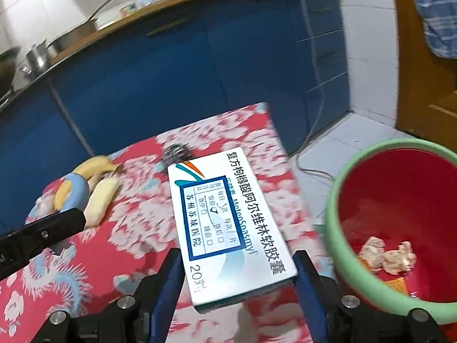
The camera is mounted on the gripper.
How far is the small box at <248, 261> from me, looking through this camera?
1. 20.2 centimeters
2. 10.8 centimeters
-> 2
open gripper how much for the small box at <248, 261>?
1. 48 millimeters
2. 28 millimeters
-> 1
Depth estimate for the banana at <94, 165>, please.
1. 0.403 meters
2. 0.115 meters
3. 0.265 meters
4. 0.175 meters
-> 1
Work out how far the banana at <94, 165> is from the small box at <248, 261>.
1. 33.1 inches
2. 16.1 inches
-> 2
